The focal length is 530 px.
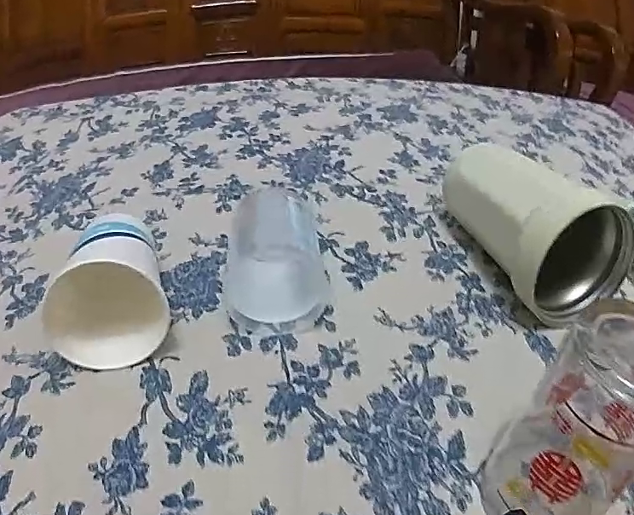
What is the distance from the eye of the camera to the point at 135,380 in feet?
0.888

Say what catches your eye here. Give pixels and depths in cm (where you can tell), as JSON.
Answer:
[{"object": "cream steel-lined tumbler", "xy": [541, 237], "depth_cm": 28.3}, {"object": "white paper cup", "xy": [111, 297], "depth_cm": 26.1}, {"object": "clear plastic cup", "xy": [277, 267]}]

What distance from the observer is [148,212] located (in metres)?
0.413

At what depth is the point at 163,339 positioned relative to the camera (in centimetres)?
27.6

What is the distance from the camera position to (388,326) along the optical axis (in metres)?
0.313

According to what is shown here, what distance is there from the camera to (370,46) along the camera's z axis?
1304 mm

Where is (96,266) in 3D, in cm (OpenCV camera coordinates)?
(-11.1, 0.1, 25.1)

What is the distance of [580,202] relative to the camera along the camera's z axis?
28.0cm

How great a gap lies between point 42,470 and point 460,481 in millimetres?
208

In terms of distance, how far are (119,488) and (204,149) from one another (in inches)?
14.62

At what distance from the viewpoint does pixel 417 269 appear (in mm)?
361

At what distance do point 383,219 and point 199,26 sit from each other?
1057 millimetres

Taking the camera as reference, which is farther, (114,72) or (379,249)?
(114,72)

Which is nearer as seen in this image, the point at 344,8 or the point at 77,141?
the point at 77,141

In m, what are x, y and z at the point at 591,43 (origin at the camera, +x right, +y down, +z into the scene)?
(0.565, -0.475, 0.924)

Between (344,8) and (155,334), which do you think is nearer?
(155,334)

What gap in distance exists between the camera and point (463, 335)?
12.22 inches

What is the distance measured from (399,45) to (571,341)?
4.252 feet
